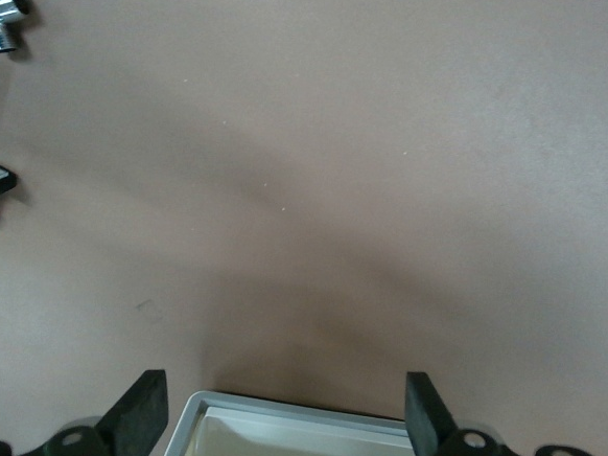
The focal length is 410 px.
Depth of the drawer at x=287, y=446 from the viewer, in mm? Answer in a sentence.
The drawer at x=287, y=446 appears at a camera distance of 410 mm.
The surface at x=449, y=416 and the surface at x=164, y=48: how much farther off is the second one, in mm? Answer in a sentence.
The depth gap between the surface at x=449, y=416 and the farther surface at x=164, y=48 is 199 mm.
Which of the surface at x=490, y=62 and the surface at x=192, y=252 is at the front, depth-wise? Answer in a sentence.
Checking the surface at x=490, y=62 against the surface at x=192, y=252, the one with less depth is the surface at x=490, y=62.
Tell me how far into the scene the surface at x=366, y=182 sits, measured from the camera. I need it in mm. Answer in a sentence.
Relative to the camera, the surface at x=366, y=182 sits at a depth of 334 mm.
